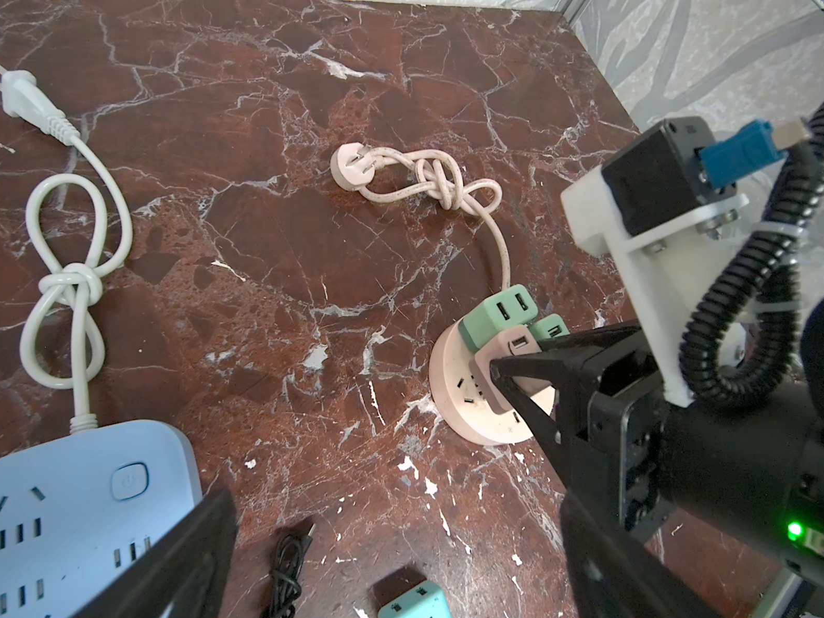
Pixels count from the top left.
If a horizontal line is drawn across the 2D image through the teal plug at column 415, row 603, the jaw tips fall above it.
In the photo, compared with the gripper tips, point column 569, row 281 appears higher.
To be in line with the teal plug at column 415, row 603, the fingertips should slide 1.1 cm right.
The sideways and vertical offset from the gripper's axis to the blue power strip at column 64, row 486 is 16.6 cm left and 6.4 cm down.
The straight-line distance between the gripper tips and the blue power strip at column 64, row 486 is 18.8 cm.
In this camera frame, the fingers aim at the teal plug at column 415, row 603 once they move down.
